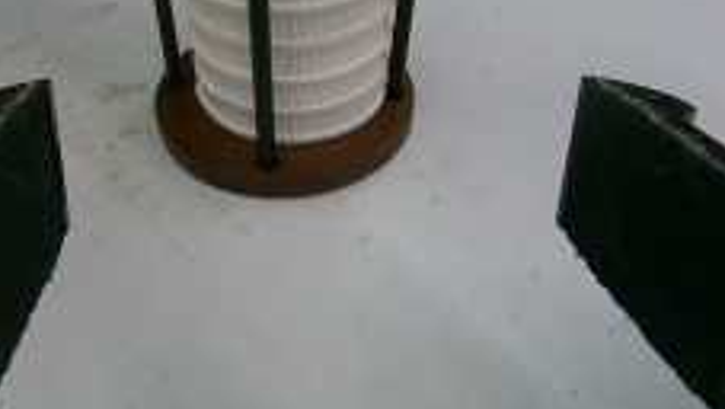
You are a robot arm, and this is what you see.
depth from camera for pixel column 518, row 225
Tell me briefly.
Roughly 25.5 cm.
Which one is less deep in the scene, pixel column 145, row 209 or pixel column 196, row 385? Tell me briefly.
Pixel column 196, row 385, by the look of it.
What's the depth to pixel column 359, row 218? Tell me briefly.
Roughly 25.3 cm.
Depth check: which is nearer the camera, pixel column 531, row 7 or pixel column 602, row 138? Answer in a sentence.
That would be pixel column 602, row 138.
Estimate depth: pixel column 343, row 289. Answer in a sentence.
It's 23.1 cm away.
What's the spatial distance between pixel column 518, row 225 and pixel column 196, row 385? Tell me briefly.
Just about 12.4 cm.
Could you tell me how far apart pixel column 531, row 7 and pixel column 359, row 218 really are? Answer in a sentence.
It's about 17.0 cm.
